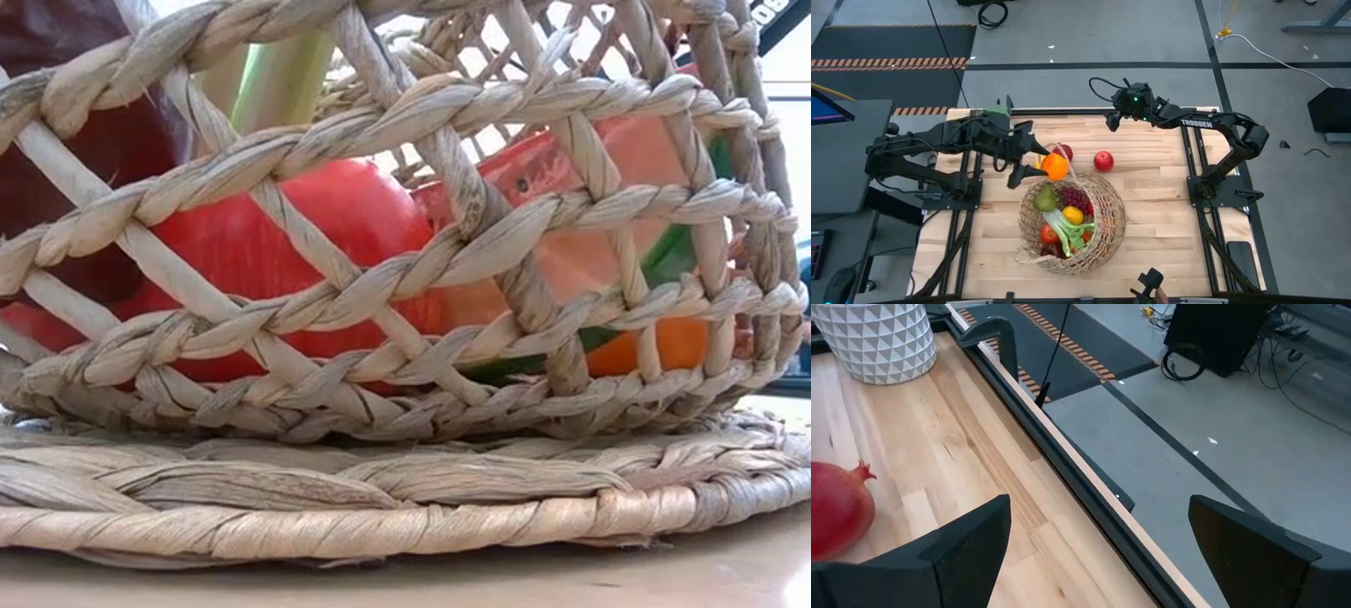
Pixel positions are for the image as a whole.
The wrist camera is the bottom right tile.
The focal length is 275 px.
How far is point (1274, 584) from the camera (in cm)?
6.7
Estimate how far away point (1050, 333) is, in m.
2.190
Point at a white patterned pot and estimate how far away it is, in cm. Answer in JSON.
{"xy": [879, 338], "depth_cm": 34.7}
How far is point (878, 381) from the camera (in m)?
0.385
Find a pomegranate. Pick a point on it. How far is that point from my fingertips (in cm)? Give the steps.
Where the fingertips would meet: pixel (1105, 503), depth ≈ 10.9 cm
Pomegranate: pixel (837, 511), depth ≈ 20.9 cm
Ahead = object depth - fingertip depth = 20.9 - 10.9 = 10.0 cm
Right of the fingertips ≈ -19.7 cm
Down from the fingertips ≈ 2.3 cm
Distance = √(ahead² + right² + down²) = √(10.0² + (-19.7)² + 2.3²) = 22.2 cm
